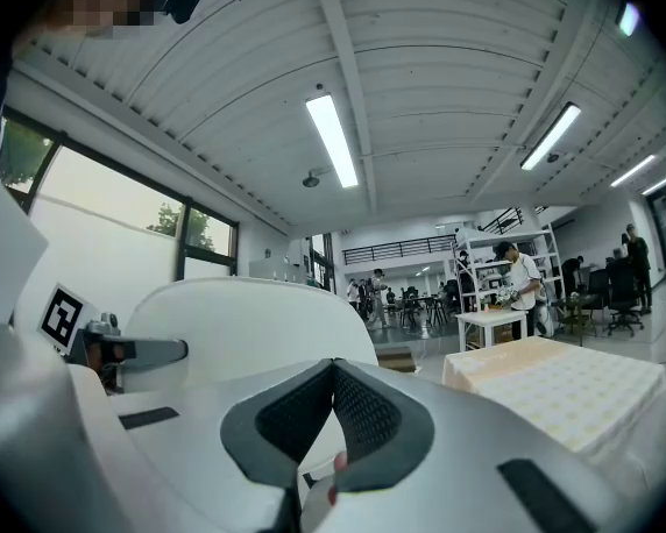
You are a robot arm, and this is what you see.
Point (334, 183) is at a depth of 8 ft.
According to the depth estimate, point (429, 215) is 10 ft from the camera.
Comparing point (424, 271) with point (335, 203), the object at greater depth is point (424, 271).
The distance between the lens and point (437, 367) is 7 ft.
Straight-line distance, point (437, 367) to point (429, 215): 9 ft.
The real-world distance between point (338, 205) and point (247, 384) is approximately 10 ft.
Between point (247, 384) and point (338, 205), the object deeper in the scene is point (338, 205).
